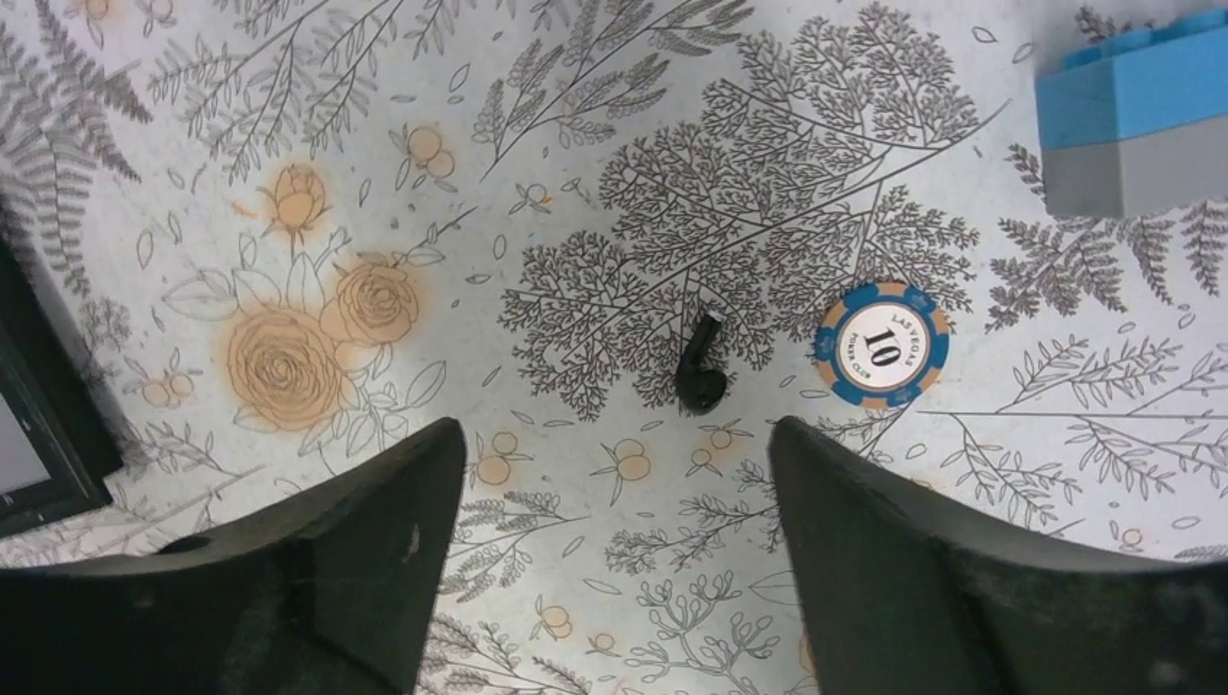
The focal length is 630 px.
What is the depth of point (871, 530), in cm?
9.0
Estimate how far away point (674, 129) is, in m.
0.183
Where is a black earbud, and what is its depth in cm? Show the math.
Location: (701, 382)
Endpoints: (695, 332), (705, 412)
Span in pixels = sqrt((705 - 695)^2 + (412 - 332)^2) = 81 px
Actual span ≈ 2.6 cm
Distance from the camera = focal length * actual span / span in pixels = 630 * 2.6 / 81 = 20.2 cm
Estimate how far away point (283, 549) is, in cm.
7.4
